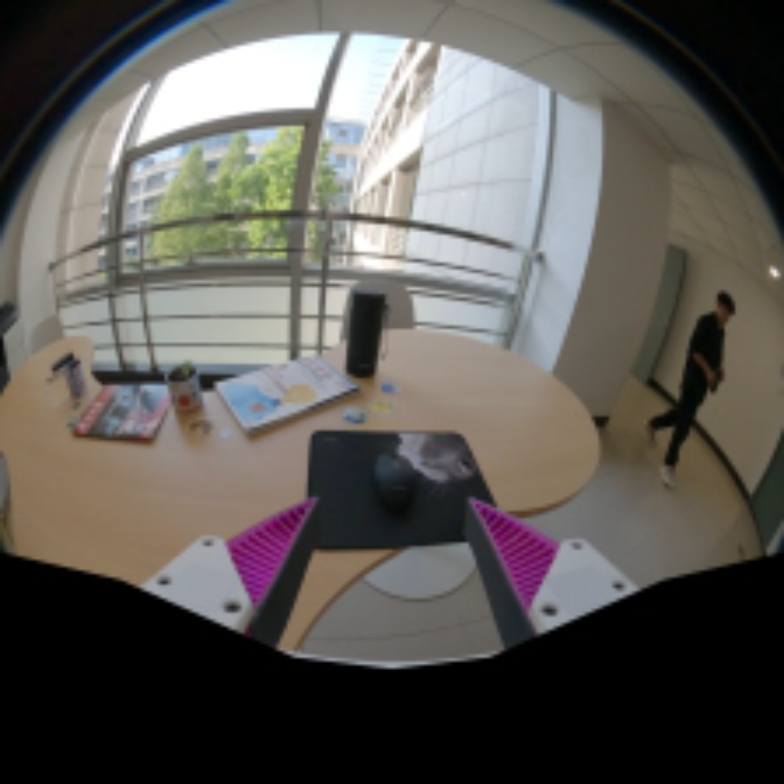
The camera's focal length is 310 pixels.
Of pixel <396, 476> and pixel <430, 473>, pixel <396, 476> is higher.
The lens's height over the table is 15 inches.
